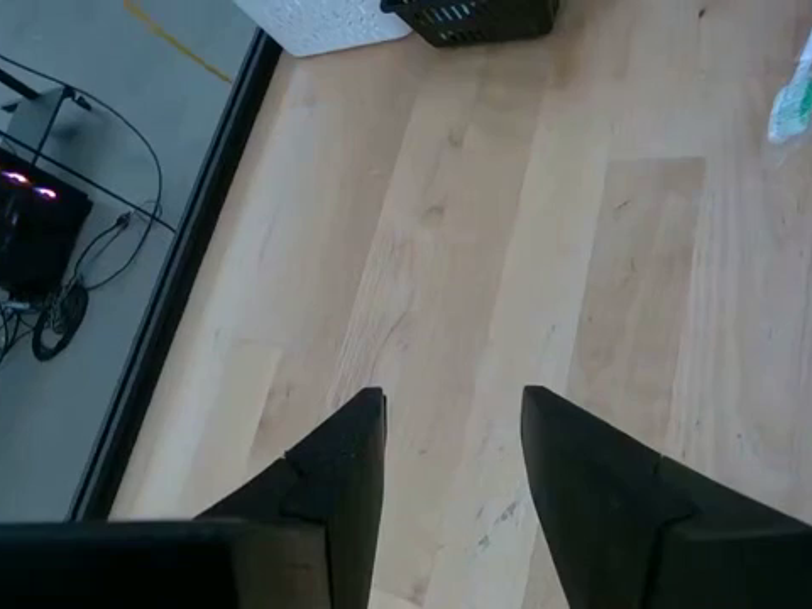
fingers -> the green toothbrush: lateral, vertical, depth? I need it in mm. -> 180 millimeters right / 61 millimeters up / 182 millimeters forward
